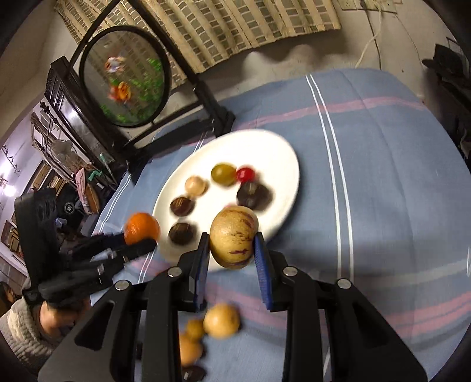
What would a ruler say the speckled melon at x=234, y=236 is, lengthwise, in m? 0.044 meters
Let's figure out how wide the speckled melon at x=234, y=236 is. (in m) 0.029 meters
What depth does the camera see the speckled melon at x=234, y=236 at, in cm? 10.8 centimeters
